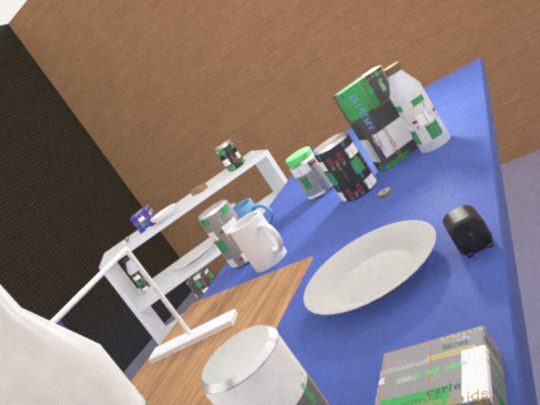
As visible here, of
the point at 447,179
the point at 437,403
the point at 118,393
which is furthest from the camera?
the point at 447,179

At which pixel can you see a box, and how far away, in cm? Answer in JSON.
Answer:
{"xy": [376, 119], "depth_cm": 93.9}

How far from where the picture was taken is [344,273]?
659 millimetres

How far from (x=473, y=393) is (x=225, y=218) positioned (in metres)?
0.649

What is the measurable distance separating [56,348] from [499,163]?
0.658 m

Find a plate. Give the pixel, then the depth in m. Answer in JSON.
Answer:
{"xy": [369, 267], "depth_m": 0.636}

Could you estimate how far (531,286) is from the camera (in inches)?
71.16

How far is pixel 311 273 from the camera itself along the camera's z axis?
74.1cm

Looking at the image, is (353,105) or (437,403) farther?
(353,105)

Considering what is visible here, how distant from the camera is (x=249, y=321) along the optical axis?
720 mm

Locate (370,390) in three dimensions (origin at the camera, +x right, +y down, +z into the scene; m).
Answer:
(0.087, 0.163, 0.441)

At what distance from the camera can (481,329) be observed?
0.379 meters

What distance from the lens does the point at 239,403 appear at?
1.100 ft

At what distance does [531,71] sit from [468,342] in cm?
259.5

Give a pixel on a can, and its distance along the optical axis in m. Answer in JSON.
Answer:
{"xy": [345, 167], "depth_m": 0.892}

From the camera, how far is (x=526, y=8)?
243.8 cm

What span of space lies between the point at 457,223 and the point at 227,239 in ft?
1.643

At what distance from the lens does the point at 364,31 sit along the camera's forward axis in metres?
2.785

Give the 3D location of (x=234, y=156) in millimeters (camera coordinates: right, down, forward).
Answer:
(-144, -186, 2051)

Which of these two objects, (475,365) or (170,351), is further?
(170,351)
